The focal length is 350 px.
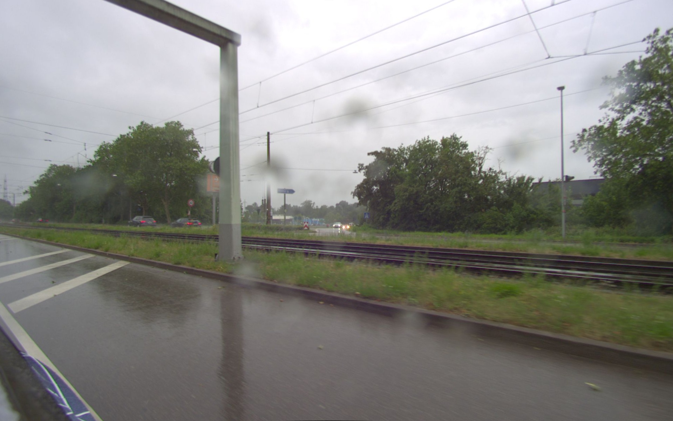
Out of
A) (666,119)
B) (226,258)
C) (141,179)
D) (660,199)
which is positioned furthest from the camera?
(141,179)

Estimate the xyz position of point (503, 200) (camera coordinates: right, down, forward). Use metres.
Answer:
(17.70, -0.90, 35.88)

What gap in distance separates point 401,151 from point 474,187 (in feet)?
47.8

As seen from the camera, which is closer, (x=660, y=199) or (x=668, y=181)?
(x=668, y=181)

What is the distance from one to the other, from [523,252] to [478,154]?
2877 centimetres

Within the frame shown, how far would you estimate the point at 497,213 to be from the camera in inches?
1347

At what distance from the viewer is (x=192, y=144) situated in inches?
2656

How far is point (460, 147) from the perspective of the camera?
4253 centimetres

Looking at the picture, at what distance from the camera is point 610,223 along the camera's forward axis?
3006cm

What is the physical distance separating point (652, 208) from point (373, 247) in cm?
2410

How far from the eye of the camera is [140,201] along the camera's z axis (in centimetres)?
7361

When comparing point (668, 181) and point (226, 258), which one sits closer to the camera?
point (226, 258)

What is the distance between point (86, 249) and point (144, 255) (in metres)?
5.39

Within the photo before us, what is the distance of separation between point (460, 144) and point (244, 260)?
127 ft

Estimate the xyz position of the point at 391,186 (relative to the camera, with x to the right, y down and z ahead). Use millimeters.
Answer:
(8789, -3198, 51168)

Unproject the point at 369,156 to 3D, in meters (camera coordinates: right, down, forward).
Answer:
(5.48, -7.35, 50.50)

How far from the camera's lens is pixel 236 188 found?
30.1 ft

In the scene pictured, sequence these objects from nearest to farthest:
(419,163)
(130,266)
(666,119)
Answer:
1. (130,266)
2. (666,119)
3. (419,163)

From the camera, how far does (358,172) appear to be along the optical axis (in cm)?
5084

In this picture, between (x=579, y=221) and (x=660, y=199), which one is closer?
(x=660, y=199)

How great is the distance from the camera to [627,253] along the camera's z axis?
33.2 feet

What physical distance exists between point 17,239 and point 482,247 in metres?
32.0

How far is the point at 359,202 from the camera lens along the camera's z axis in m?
53.2
